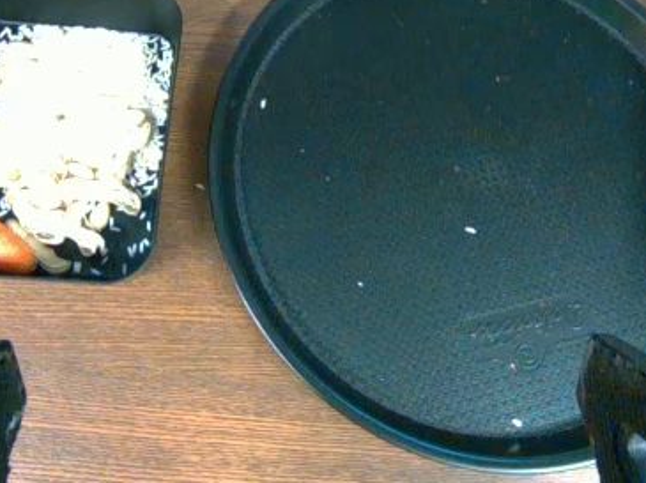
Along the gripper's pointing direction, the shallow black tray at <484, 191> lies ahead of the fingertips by 0.265 metres.
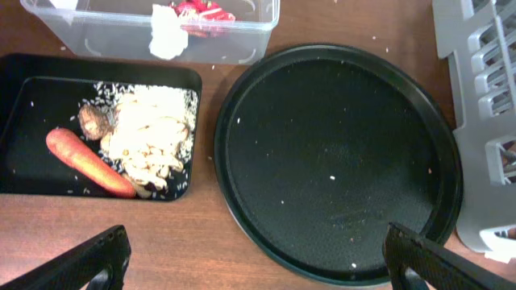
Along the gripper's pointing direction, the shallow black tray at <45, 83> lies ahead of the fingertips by 0.305 metres.
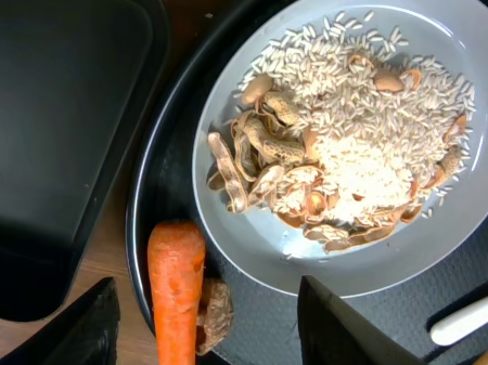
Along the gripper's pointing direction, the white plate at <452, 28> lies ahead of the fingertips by 0.126 metres.
